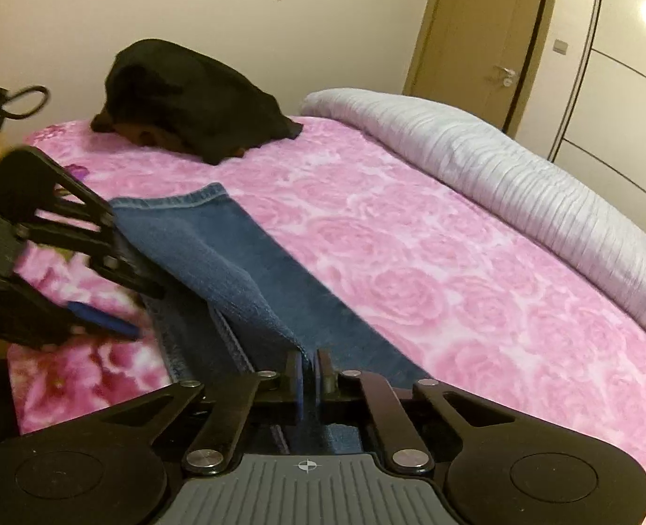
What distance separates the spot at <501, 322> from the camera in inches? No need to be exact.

15

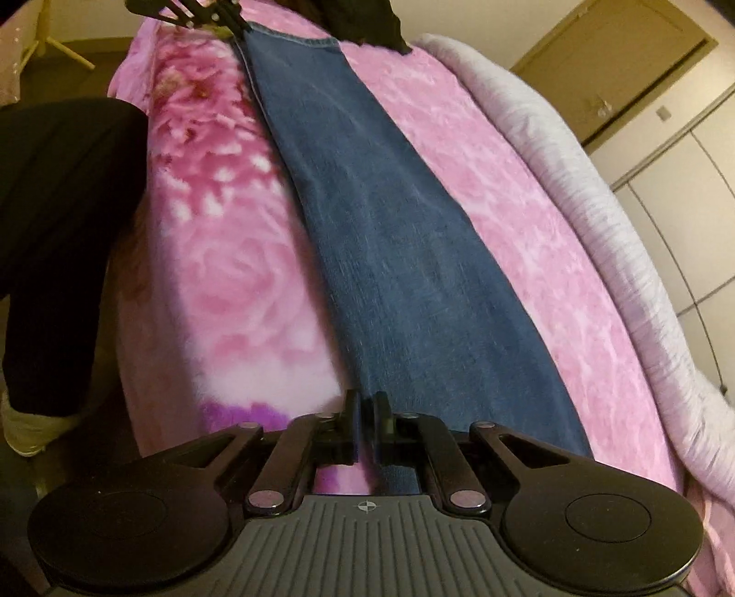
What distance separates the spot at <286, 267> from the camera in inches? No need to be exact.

7

